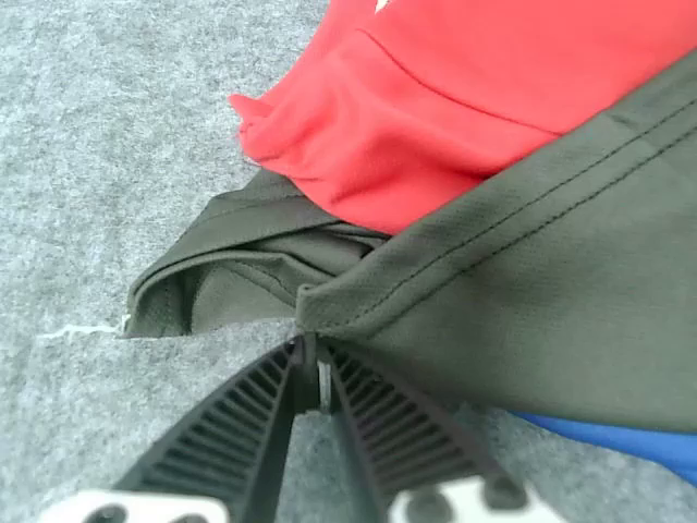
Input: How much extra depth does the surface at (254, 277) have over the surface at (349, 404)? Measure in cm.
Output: 4.7 centimetres
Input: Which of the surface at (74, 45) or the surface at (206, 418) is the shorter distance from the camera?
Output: the surface at (206, 418)
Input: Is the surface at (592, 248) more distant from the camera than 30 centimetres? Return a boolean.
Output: false
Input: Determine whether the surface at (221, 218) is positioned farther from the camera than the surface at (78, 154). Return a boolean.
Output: false
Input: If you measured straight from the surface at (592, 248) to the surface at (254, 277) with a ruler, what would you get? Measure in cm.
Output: 9.3 centimetres
